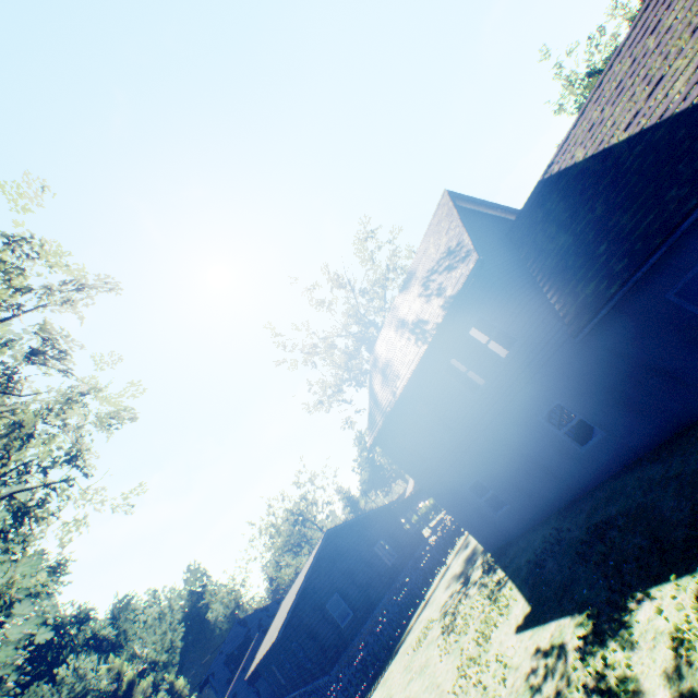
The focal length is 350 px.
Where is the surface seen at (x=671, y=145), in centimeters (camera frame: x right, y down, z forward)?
(768, -485, 832)

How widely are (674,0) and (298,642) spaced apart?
107ft

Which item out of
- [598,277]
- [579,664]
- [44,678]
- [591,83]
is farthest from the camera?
[44,678]

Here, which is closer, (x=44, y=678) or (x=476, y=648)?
(x=476, y=648)

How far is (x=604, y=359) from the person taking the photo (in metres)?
9.77

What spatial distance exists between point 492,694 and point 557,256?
11.8 metres

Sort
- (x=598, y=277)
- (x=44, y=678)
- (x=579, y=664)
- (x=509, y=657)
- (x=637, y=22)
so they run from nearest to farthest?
(x=579, y=664) < (x=509, y=657) < (x=598, y=277) < (x=637, y=22) < (x=44, y=678)

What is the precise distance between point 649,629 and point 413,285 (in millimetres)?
13951

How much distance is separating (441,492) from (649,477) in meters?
8.49

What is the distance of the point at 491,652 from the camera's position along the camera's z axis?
9188 millimetres

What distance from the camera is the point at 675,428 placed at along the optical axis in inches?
364

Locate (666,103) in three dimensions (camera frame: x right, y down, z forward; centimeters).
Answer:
(796, -616, 874)

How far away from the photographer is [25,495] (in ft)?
37.3

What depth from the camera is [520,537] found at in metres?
13.5

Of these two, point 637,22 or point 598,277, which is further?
point 637,22

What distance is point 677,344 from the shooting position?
8617 mm

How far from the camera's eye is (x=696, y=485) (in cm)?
713

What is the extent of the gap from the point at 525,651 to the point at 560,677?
5.58 ft

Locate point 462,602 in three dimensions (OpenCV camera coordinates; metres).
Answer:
(4.40, 9.79, 13.48)

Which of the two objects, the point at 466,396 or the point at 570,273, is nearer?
the point at 570,273

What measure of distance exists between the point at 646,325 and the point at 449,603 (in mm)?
13429

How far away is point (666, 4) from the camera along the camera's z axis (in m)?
9.53

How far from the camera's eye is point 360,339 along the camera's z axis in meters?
30.9
